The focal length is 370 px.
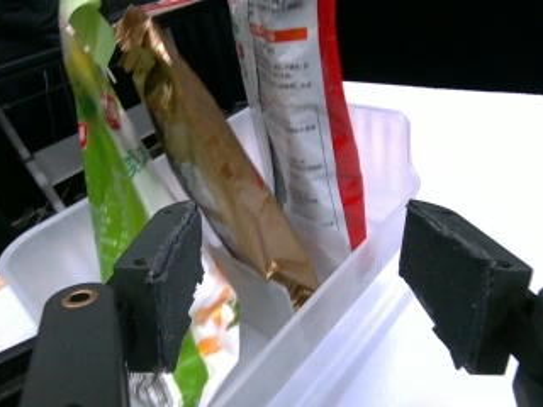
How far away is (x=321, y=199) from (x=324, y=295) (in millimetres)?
51

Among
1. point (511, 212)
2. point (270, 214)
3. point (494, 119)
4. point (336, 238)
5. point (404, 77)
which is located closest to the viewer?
point (270, 214)

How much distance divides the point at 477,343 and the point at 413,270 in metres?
0.025

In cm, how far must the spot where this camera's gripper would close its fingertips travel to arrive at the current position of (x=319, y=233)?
10.5

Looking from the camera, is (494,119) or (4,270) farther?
(494,119)

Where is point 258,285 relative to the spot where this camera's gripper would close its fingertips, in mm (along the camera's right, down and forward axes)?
(-16, 36, 78)

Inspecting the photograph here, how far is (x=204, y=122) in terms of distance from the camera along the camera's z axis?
166 mm

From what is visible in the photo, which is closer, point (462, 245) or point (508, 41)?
point (462, 245)

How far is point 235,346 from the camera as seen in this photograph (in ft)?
0.575

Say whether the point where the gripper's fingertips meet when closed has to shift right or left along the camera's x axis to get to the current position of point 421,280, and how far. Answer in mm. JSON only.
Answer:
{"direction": "right", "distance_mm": 28}

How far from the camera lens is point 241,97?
2.485 meters

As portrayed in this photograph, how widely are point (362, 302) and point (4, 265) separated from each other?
0.207 meters

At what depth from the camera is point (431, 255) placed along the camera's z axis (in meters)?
0.087

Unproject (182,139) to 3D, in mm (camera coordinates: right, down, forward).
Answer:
(-41, -30, 170)

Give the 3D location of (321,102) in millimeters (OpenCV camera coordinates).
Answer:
(24, -48, 175)

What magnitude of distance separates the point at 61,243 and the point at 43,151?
1464 mm

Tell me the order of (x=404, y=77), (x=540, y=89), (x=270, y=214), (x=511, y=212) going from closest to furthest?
1. (x=270, y=214)
2. (x=511, y=212)
3. (x=540, y=89)
4. (x=404, y=77)

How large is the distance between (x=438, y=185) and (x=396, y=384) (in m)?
0.190

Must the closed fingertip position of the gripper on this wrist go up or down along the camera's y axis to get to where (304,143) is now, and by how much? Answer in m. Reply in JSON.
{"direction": "up", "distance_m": 0.037}

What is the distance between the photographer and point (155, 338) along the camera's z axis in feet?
0.235

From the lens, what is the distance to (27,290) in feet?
0.636

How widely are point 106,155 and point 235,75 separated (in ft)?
7.756

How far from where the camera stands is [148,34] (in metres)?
0.161

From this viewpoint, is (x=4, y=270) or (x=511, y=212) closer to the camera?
(x=4, y=270)

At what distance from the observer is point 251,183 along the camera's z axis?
17.8cm

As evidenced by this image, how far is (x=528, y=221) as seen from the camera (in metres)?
0.270

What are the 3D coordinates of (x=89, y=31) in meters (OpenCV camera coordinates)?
(-0.076, -0.071, 0.150)
